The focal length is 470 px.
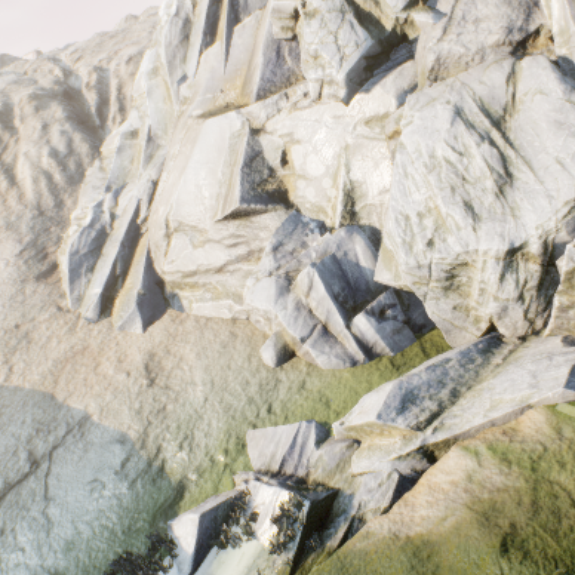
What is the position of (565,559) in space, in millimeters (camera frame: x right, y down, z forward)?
(3290, 3203, 5369)

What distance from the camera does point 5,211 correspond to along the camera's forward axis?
24173 millimetres

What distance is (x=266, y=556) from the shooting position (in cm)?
857

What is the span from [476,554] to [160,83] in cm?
2177

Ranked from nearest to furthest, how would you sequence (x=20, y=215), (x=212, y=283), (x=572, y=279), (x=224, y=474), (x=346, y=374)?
(x=572, y=279)
(x=224, y=474)
(x=346, y=374)
(x=212, y=283)
(x=20, y=215)

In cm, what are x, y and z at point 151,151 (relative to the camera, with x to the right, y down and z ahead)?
(-573, -589, 2102)

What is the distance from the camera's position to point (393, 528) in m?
7.24

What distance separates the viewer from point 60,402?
14916 mm

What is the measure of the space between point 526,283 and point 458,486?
162 inches

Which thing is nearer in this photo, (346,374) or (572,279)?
(572,279)

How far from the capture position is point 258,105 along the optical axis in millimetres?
16140

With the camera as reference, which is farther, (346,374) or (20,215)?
(20,215)

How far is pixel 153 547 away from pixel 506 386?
7429 millimetres

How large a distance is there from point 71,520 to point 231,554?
4.52 m

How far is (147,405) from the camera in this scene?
44.3 feet

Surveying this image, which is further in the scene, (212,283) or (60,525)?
(212,283)

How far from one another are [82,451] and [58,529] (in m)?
2.10

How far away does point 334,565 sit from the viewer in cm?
720

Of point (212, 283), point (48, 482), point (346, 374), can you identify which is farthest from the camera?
point (212, 283)

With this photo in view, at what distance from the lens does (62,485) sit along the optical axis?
12.3 metres

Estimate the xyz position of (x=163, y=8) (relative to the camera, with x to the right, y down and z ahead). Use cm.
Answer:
(-583, -1348, 2318)

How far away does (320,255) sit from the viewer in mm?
12903

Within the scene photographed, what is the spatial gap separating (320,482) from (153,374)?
7.05 metres
